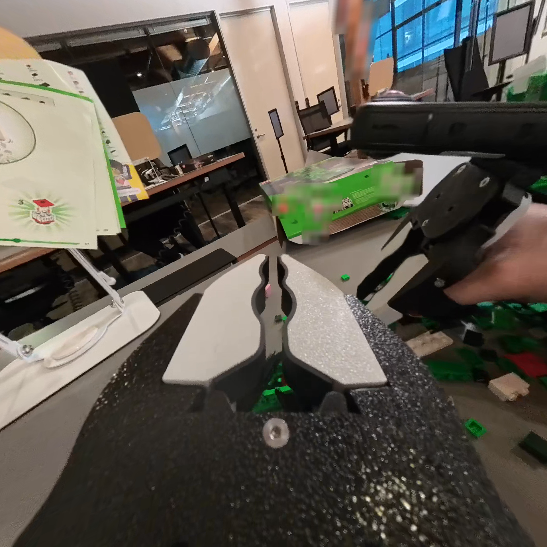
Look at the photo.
Question: In this picture, how far from the camera is the instruction booklet at (50, 165)?
A: 38.1 centimetres
B: 84.9 centimetres
C: 25.5 centimetres
D: 56.9 centimetres
Answer: C

Question: Which has the larger depth value, the spot at pixel (476, 11) or the white stand at (89, 334)?
A: the spot at pixel (476, 11)
B: the white stand at (89, 334)
Answer: A

Question: how far the spot at pixel (59, 267) from the white stand at (89, 334)
A: 145.4 centimetres
B: 921.9 centimetres
C: 269.1 centimetres
D: 498.1 centimetres
Answer: A

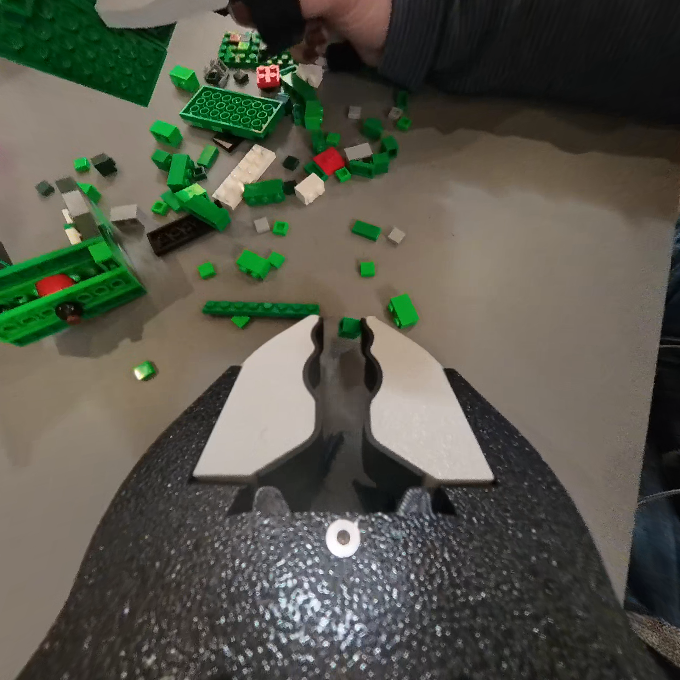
Question: In this picture, how far from the camera is the grey table at (515, 294)?
A: 16.0 centimetres
B: 7.9 centimetres
Answer: A

Question: Which has the larger depth value, the small green brick at (349, 327) or the spot at pixel (414, 584)?
A: the small green brick at (349, 327)
B: the spot at pixel (414, 584)
Answer: A

Question: how far the small green brick at (349, 327) from the grey table at (515, 294)
A: 9.7 centimetres
B: 6.6 centimetres
Answer: A

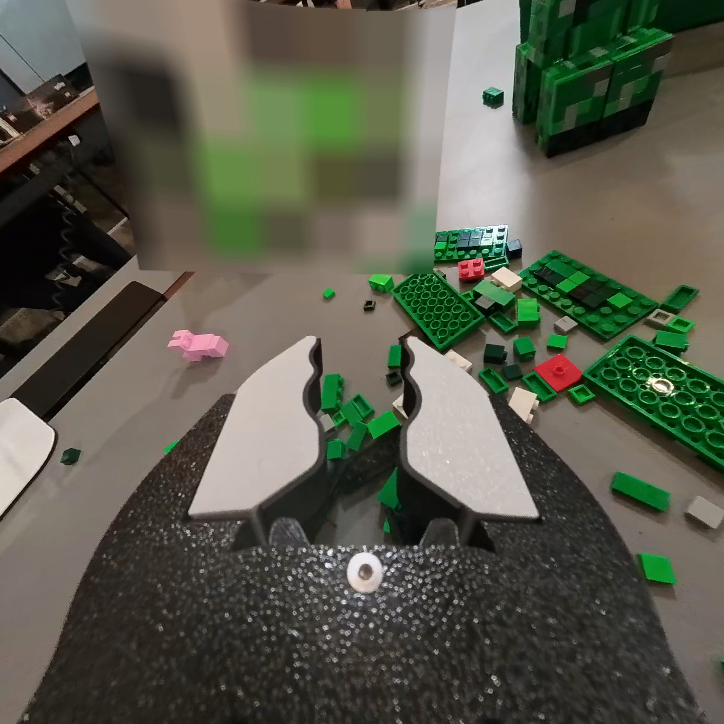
Question: In this picture, how far from the camera is the red tile at (558, 371)?
A: 33.0 centimetres
B: 15.3 centimetres
Answer: B

Question: Which has the larger depth value, the spot at pixel (451, 333) or the spot at pixel (654, 510)?
A: the spot at pixel (654, 510)
B: the spot at pixel (451, 333)
Answer: B

Question: how far the red tile at (558, 371) from the spot at pixel (451, 333)
A: 4.2 centimetres
B: 5.9 centimetres
Answer: B

